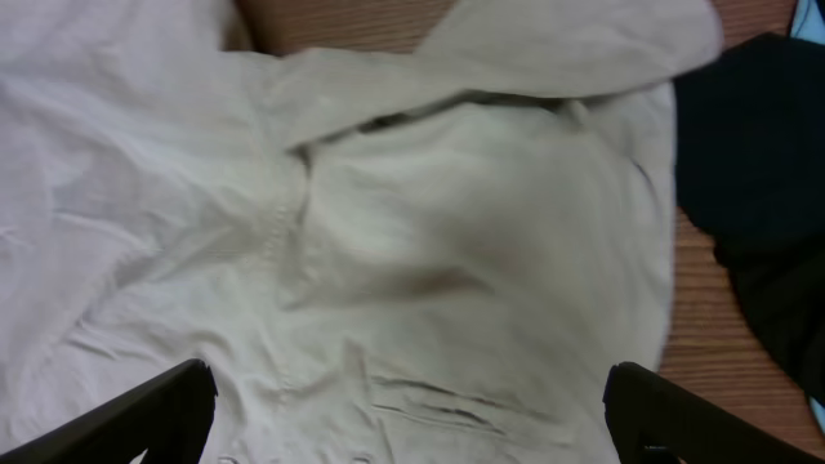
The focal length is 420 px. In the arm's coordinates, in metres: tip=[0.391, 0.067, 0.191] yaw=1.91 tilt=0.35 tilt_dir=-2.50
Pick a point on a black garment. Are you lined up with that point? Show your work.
Black garment: at (752, 98)
Going straight down, the gripper lands at: (440, 258)
Offset right in the image ≈ 0.184 m
Offset up in the image ≈ 0.100 m
Image right, in the arm's axes = (cos(yaw), sin(yaw)) = (cos(1.91), sin(1.91)) = (-0.333, 0.943)
Image up, in the arm's axes = (-sin(yaw), cos(yaw)) = (-0.943, -0.333)
Move = offset right · image right + offset up · image up = 0.184 · (-0.333, 0.943) + 0.100 · (-0.943, -0.333) = (-0.156, 0.140) m
Target = tip + move = (0.391, 0.067) + (-0.156, 0.140) = (0.235, 0.207) m
Length of the move = √((-0.156)² + 0.140²) = 0.210 m
Lined up (within 0.02 m)? 0.210 ≥ 0.02, so no
